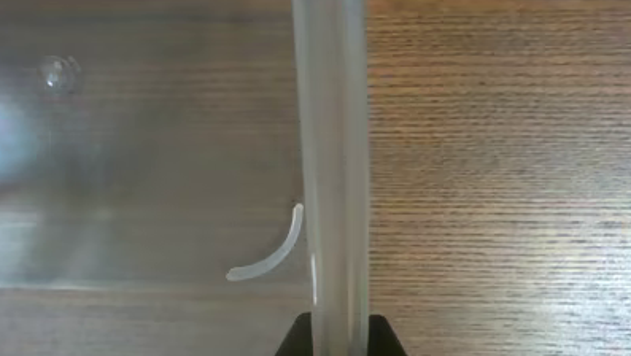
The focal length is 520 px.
- Looking at this photo, what's the depth of the surface at (585, 139) in cm?
- It's about 15.6 cm away.
- camera to the surface at (367, 154) distance pls
In cm, please.
- It's 16.6 cm away.
- Quick sanity check: the surface at (210, 339) more than 10 cm out from the camera?
- Yes
- What's the distance to the surface at (339, 172) from the camera position in cm?
- Estimated at 16.9 cm.
- What distance separates the surface at (80, 181) from the surface at (348, 283) in cm?
- It's about 9.9 cm.
- How far from the camera would you say the surface at (348, 283) is in cm?
- Approximately 18.3 cm.
- Camera distance of the surface at (80, 181) in cm?
- Approximately 18.1 cm.
- How far is the surface at (280, 35) to the surface at (585, 139) in cm?
- 9.9 cm
